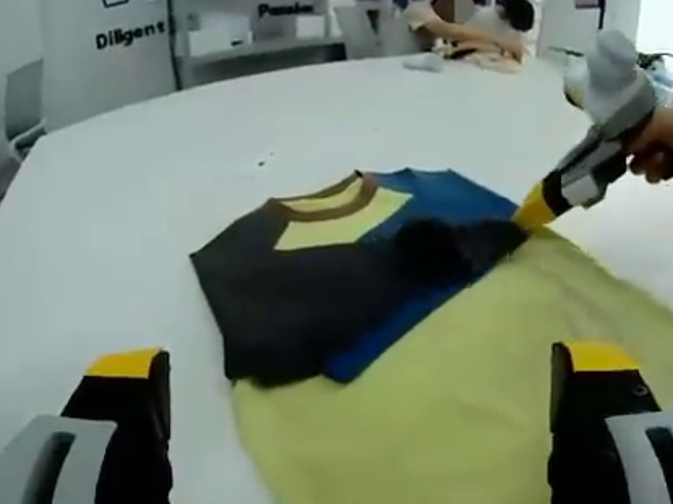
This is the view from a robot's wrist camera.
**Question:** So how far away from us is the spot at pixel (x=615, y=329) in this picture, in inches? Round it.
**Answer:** 9 in

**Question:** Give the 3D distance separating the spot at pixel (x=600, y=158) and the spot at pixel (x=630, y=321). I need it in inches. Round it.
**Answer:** 6 in

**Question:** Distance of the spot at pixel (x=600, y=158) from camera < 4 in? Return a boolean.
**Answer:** false

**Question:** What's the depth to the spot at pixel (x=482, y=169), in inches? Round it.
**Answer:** 17 in

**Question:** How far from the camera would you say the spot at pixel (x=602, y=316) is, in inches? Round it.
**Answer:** 9 in

